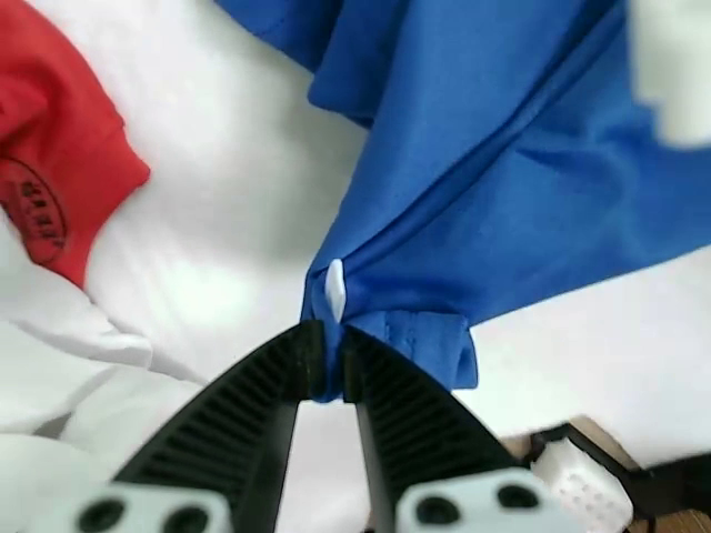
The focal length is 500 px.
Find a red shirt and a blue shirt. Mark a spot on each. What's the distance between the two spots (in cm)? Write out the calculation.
Red shirt: at (56, 167), depth: about 13.4 cm
Blue shirt: at (500, 189), depth: about 14.2 cm
Gap across the image: about 12.1 cm
Depth gap = 14.2 - 13.4 = 0.8 cm
Straight-line distance = sqrt(gap across the image^2 + depth gap^2) = sqrt(12.1^2 + 0.8^2) = 12.1 cm
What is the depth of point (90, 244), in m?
0.151
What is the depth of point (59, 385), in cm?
15.0
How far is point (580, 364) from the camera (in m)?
0.205
